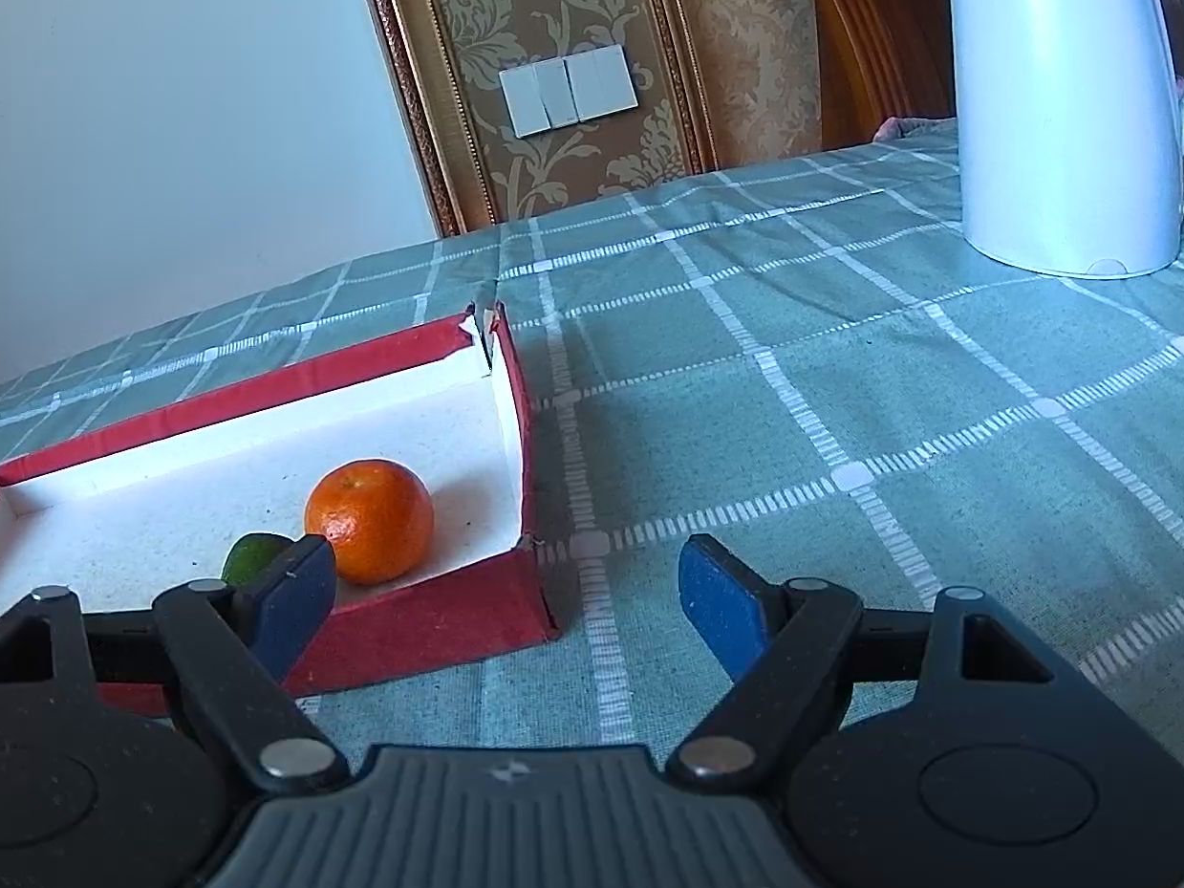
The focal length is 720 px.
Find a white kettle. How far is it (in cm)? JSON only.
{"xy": [1076, 134], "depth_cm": 26.2}
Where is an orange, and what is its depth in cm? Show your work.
Pixel: (370, 508)
Endpoints: (335, 469), (411, 569)
Size in the image = √((411 − 335)² + (569 − 469)²) = 126 px
Actual size ≈ 4.3 cm
Distance = focal length × actual size / size in the image = 720 × 4.3 / 126 = 24.6 cm
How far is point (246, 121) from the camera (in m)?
0.839
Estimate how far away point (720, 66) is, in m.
0.978
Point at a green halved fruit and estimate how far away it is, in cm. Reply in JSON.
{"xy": [242, 552], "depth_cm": 20.0}
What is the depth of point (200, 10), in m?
0.775
